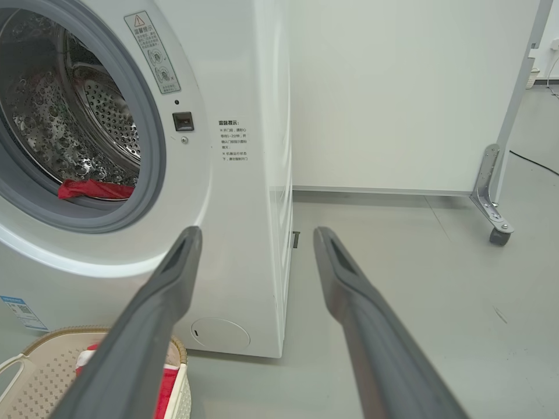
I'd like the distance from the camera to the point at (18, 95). 43.7 centimeters
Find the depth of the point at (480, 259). 77.3 centimeters
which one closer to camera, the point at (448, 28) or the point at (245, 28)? The point at (245, 28)
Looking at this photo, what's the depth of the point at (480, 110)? 77.8 centimeters
